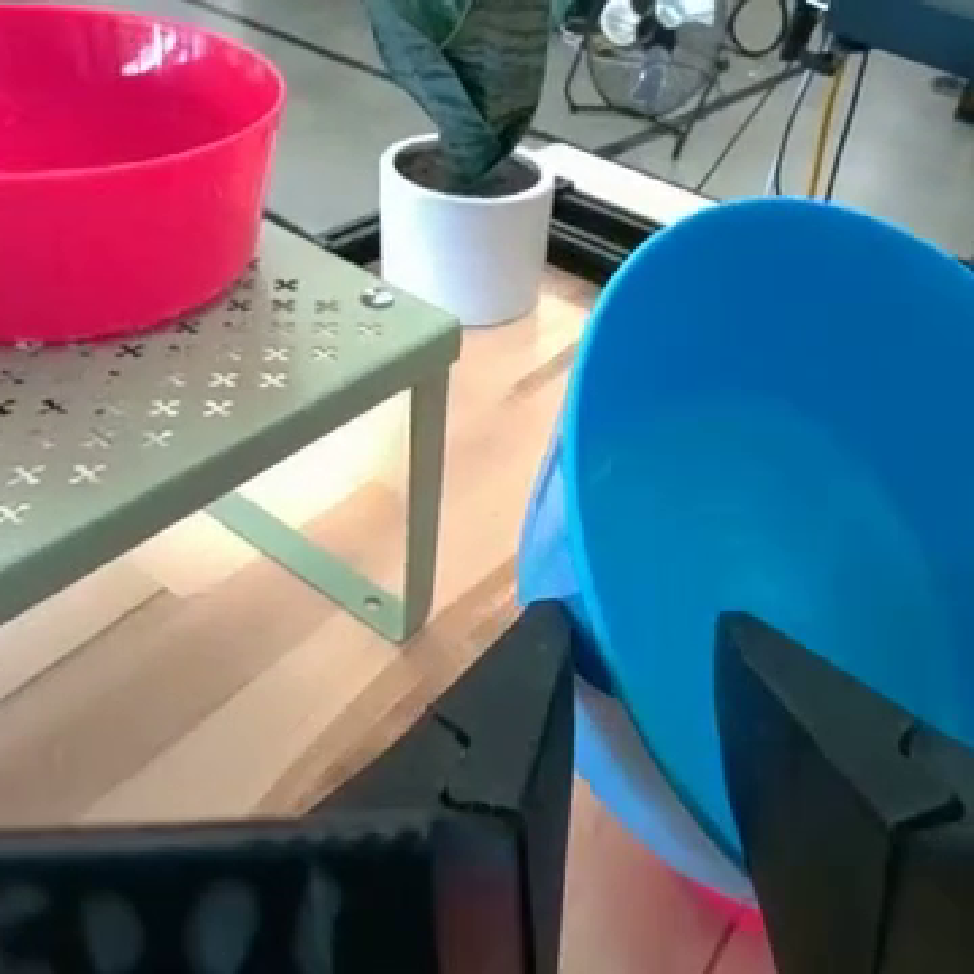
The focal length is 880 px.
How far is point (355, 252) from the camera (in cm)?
52.7
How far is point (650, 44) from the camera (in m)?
3.50
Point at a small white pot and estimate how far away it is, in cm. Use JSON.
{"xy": [464, 242], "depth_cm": 47.3}
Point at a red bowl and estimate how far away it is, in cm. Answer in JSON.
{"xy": [12, 152], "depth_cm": 25.1}
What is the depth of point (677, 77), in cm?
349.2
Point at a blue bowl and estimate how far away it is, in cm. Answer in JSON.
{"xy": [842, 469], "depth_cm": 19.3}
